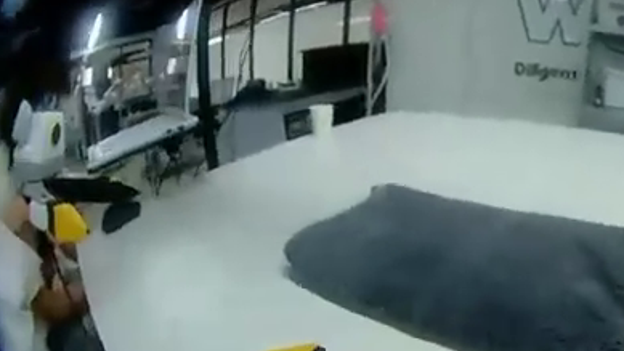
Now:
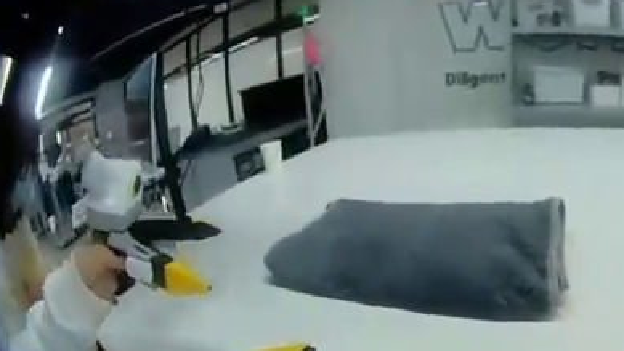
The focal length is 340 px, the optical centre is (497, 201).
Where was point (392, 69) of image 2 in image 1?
[461, 50]
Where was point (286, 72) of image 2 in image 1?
[351, 39]
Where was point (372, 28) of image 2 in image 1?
[446, 5]
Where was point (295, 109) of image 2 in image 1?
[356, 76]
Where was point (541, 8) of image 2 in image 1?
[623, 10]
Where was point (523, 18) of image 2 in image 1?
[603, 17]
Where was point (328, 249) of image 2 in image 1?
[365, 247]
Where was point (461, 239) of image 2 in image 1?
[536, 263]
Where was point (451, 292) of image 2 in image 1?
[520, 338]
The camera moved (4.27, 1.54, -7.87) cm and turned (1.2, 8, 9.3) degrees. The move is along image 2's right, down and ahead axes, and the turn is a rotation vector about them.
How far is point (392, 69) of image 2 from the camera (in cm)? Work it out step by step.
Same point in image 1: (461, 50)
Lens distortion: too large to triangulate
Depth ~ 261.0 cm
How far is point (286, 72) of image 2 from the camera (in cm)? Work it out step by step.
Same point in image 1: (351, 39)
Lens distortion: too large to triangulate
Depth ~ 304.5 cm
